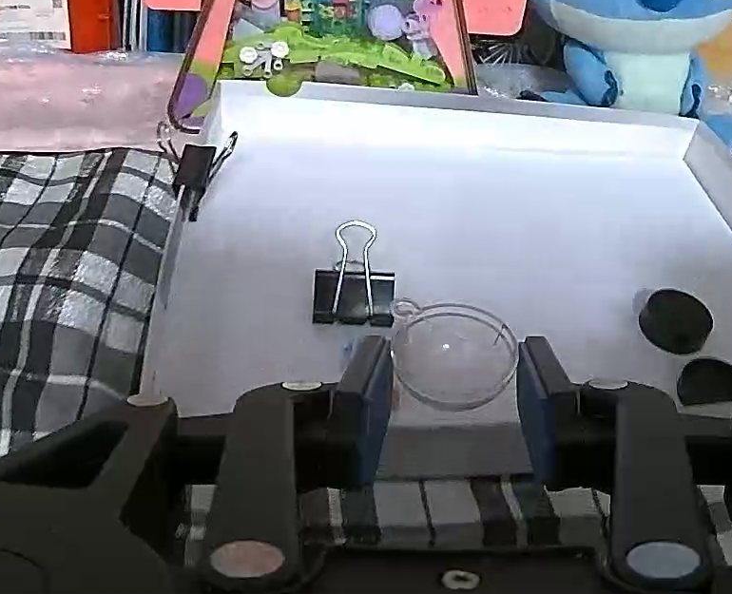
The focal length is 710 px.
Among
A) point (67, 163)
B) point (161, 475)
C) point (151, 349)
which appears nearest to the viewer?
point (161, 475)

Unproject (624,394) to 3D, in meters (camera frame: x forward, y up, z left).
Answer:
(0.097, -0.015, -0.037)

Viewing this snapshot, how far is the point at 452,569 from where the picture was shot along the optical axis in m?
0.064

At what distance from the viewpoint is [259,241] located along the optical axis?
0.323 m

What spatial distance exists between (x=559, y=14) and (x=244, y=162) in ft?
0.681

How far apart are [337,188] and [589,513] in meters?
0.204

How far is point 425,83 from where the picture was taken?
1.329 feet

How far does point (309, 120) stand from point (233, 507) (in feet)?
1.117

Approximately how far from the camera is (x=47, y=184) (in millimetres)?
339

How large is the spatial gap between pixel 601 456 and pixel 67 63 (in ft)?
1.439

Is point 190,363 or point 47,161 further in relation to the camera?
point 47,161

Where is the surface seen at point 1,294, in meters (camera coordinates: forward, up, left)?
(0.272, -0.004, 0.154)

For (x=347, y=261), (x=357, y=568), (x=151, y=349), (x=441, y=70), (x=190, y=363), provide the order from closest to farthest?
(x=357, y=568), (x=151, y=349), (x=190, y=363), (x=347, y=261), (x=441, y=70)

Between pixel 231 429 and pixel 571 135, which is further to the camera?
pixel 571 135

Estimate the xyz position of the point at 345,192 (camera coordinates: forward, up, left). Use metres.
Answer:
(0.359, 0.053, 0.011)

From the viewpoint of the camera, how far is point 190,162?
31.2 centimetres

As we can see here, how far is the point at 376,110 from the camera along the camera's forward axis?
0.393 m

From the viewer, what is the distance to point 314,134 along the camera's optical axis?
39.2 cm

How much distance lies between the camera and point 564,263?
33.7 cm

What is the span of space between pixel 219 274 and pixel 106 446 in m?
0.218

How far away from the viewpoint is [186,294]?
0.286 meters

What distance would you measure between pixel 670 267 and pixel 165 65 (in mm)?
339
